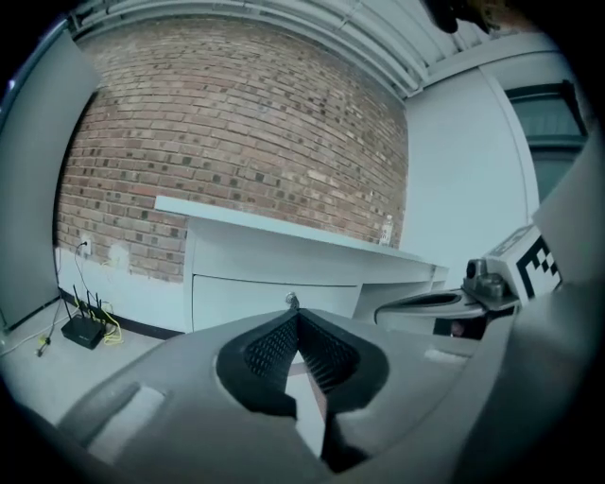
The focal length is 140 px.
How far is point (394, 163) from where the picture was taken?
41.93 inches

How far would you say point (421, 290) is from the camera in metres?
0.512

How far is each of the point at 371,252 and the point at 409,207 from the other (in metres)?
1.293

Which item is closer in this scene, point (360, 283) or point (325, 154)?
point (360, 283)

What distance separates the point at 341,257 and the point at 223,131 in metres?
0.804

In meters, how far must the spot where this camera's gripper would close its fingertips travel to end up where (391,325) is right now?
0.091

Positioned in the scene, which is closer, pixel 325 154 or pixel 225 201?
pixel 225 201

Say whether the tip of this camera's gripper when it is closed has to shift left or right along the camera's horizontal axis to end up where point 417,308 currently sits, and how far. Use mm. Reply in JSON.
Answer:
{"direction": "right", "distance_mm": 102}

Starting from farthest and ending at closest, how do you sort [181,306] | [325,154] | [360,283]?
[325,154] → [181,306] → [360,283]

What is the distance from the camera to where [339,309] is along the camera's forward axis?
0.269 metres

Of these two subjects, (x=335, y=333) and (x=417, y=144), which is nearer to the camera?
(x=335, y=333)

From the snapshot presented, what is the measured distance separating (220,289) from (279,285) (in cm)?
8.7

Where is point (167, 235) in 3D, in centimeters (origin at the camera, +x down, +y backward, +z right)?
(-1.1, -54.8, -62.5)

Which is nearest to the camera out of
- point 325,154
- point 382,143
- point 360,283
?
point 360,283

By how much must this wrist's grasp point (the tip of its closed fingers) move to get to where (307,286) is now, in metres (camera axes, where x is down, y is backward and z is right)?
(0.029, -0.124, 0.009)

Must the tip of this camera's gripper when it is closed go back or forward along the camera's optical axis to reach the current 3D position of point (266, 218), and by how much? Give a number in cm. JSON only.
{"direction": "forward", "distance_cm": 2.7}

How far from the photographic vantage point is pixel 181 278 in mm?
590

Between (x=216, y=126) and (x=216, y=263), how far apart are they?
779 mm

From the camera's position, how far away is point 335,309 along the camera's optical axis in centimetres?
26.4

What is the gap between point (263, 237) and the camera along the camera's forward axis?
7.75 inches

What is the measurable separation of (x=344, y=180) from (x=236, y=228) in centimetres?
87.7

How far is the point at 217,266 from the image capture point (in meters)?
0.178

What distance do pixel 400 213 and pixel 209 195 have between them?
4.865ft

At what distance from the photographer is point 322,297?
0.816ft

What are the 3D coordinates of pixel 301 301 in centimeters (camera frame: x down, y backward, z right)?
(10.8, -23.2, 0.6)

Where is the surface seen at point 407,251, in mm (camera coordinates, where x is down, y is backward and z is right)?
(127, -1116, 1010)

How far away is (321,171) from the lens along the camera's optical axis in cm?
80.8
